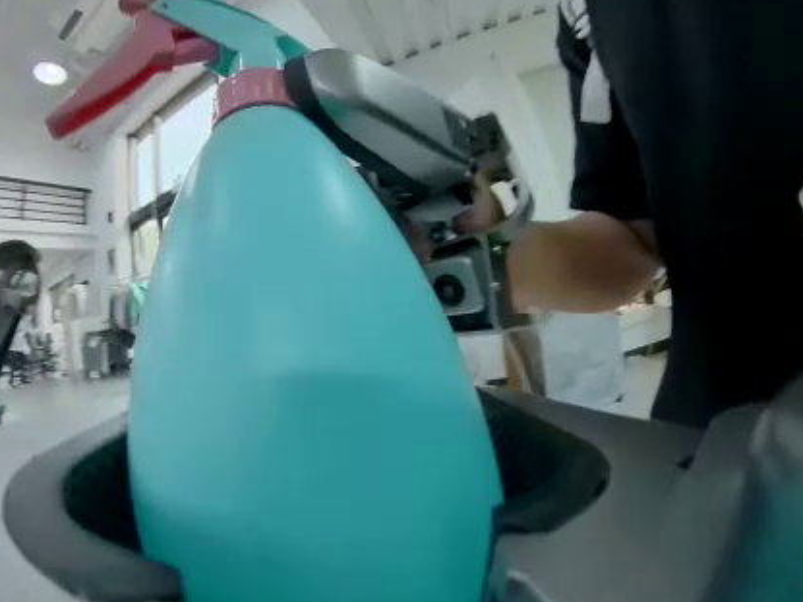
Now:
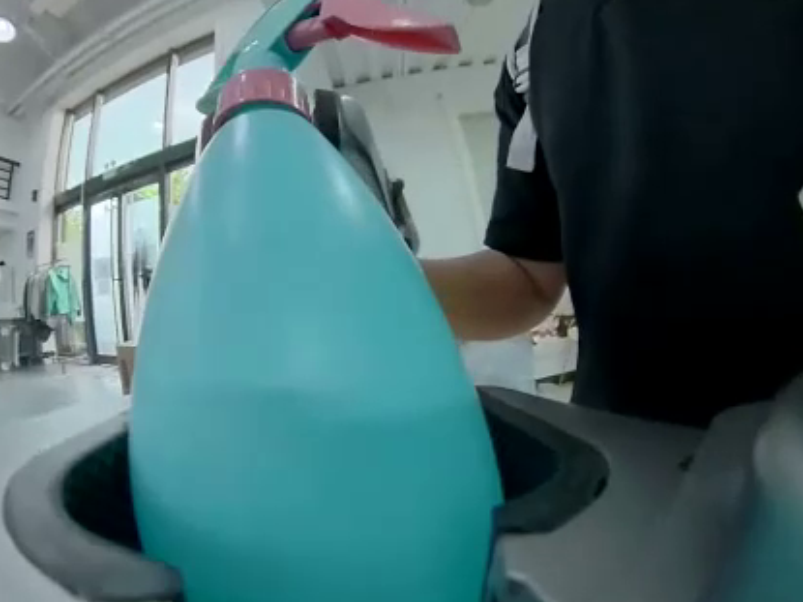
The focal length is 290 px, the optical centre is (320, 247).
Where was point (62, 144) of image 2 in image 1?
[129, 166]
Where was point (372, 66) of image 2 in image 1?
[418, 38]
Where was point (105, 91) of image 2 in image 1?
[161, 112]
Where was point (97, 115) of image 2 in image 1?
[157, 135]
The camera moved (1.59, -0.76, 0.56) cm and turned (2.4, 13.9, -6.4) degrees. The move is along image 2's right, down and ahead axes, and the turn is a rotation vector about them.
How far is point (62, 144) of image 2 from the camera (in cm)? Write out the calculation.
Match in image 1: (129, 166)
Lens distortion: too large to triangulate
Depth by eye ≈ 431.0 cm
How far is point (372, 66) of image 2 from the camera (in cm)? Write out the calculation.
Match in image 1: (418, 38)
Lens distortion: too large to triangulate
Depth by eye ≈ 233.8 cm
